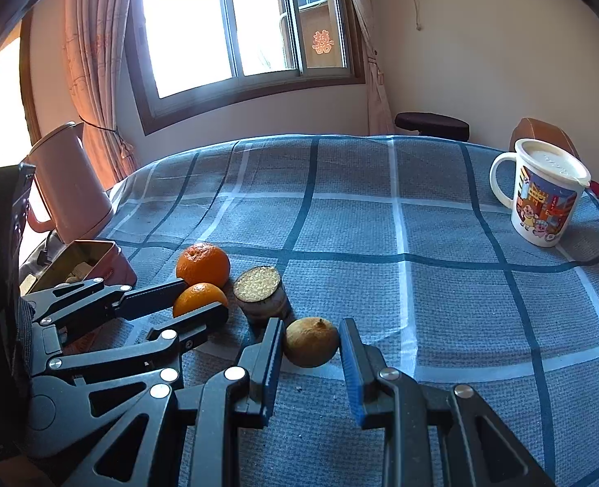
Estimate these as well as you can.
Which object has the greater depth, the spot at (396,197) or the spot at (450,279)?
the spot at (396,197)

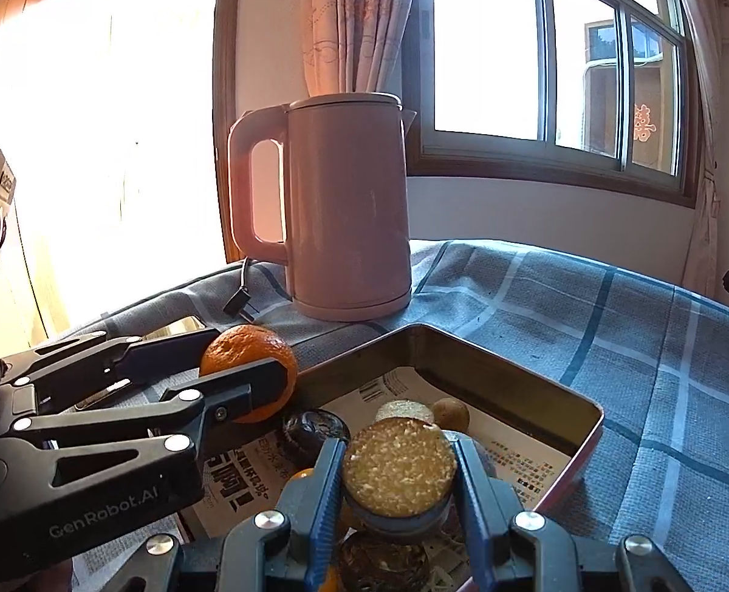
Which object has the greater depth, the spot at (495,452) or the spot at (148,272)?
the spot at (148,272)

